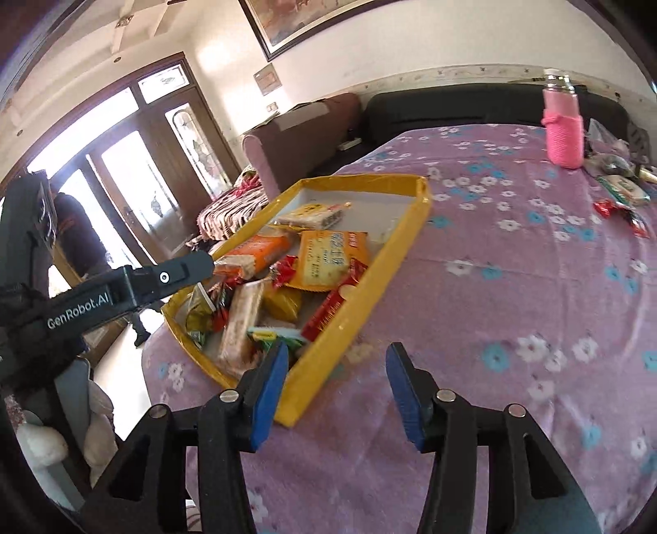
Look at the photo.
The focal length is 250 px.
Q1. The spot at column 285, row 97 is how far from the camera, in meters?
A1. About 1.925 meters

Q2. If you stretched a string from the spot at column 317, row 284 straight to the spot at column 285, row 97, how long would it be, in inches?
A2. About 98.9 inches

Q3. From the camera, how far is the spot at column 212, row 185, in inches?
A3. About 111.6 inches

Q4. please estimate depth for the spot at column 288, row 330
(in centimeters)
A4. About 19.4 centimeters

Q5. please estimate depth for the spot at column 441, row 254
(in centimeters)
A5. About 24.0 centimeters

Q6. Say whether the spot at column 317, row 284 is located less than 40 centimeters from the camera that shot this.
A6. Yes

